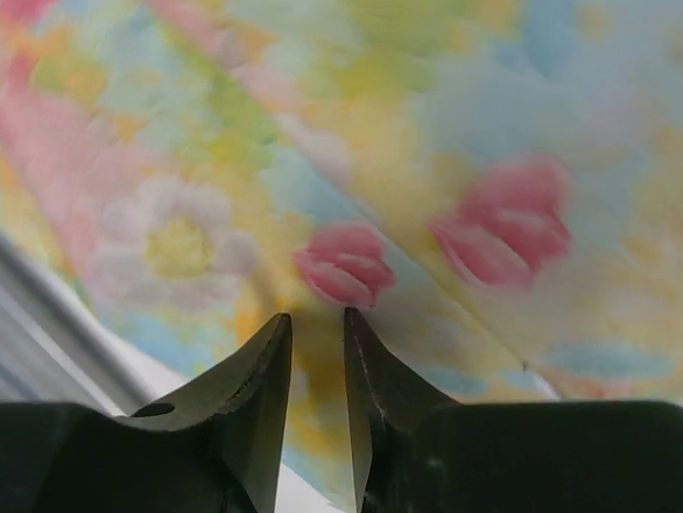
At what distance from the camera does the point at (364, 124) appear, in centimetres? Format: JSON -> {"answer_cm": 12.4}
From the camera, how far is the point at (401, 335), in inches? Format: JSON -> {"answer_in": 5.9}
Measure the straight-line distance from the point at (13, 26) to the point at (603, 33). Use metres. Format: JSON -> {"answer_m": 0.166}
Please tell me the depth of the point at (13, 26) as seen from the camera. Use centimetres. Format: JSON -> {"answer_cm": 14.3}
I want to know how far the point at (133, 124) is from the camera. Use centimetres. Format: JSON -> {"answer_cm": 14.4}
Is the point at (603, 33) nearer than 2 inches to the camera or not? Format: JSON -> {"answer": false}
